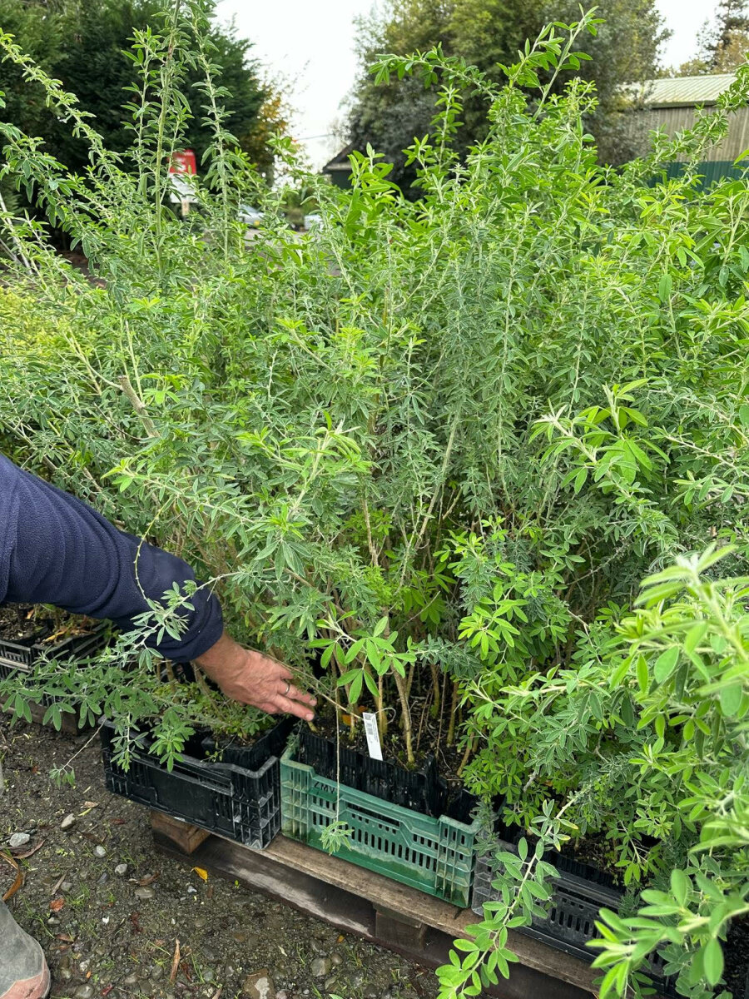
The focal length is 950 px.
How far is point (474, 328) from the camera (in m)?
1.335
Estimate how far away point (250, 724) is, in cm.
155.3
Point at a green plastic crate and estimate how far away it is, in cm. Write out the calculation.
Position in the image: (379, 832)
Edge pixels: (280, 788), (473, 876)
Size in pixels = √((473 − 280)² + (876 − 788)²) = 212 px
Physical size ≈ 33.0 cm
Depth = focal length × physical size ÷ size in pixels = 950 × 33.0 ÷ 212 = 147.9 cm
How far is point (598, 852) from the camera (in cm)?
140.0
